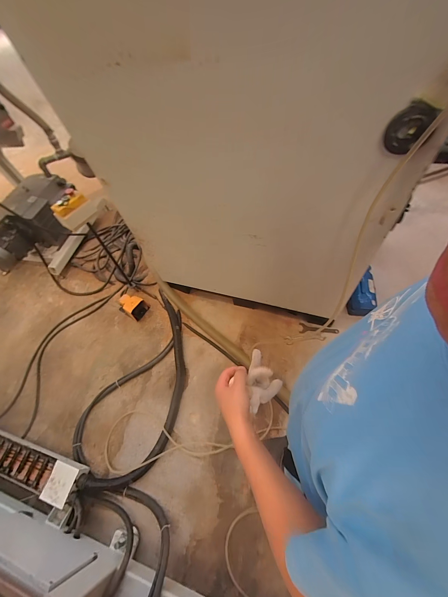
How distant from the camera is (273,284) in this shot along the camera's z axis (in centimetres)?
132.8

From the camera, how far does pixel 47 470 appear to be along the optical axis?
4.026ft

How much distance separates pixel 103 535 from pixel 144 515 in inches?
7.36

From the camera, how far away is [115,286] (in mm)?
1853

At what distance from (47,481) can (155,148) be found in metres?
1.610

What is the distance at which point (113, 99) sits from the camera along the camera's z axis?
29.68 inches

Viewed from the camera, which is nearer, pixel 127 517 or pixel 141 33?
pixel 141 33

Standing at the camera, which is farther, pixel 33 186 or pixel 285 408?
pixel 33 186

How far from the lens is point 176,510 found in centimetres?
120.9

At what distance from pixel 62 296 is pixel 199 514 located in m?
1.686

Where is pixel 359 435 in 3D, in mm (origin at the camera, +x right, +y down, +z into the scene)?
(113, 115, 203)

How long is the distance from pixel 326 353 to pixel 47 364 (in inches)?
72.82

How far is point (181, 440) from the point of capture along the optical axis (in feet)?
4.390

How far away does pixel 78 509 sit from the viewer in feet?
3.772

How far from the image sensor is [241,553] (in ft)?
3.562

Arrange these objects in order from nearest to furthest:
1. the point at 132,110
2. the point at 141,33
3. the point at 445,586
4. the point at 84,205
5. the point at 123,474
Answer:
1. the point at 445,586
2. the point at 141,33
3. the point at 132,110
4. the point at 84,205
5. the point at 123,474

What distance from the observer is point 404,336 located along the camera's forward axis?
0.748ft

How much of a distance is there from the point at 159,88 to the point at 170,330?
129.9cm

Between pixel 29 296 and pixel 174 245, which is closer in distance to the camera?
pixel 174 245

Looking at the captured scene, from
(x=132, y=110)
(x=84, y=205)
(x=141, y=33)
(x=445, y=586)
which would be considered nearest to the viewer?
(x=445, y=586)

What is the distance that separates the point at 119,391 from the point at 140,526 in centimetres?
67.1

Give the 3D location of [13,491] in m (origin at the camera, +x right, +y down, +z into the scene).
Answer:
(-1.059, 0.974, 1.221)

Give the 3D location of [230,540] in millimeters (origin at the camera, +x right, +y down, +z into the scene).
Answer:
(31, 1098, 1100)
